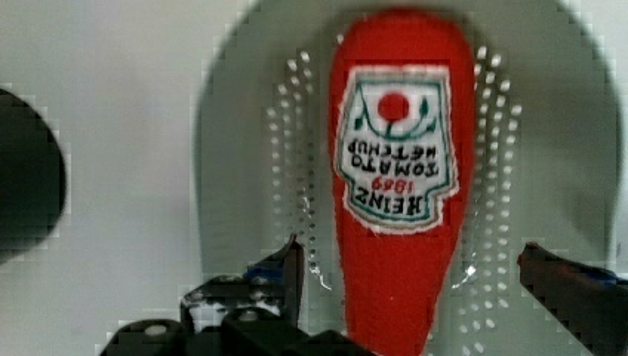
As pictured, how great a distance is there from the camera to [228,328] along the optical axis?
99mm

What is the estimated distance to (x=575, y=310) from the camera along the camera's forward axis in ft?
0.450

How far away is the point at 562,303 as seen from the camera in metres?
0.144

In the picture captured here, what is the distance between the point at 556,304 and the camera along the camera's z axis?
15.0cm

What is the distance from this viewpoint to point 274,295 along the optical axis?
0.114m

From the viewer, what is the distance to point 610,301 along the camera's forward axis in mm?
120

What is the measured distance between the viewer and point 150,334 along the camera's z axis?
0.095m

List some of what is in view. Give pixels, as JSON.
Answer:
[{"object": "ketchup", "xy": [400, 171]}]

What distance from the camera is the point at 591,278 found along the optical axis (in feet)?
0.431
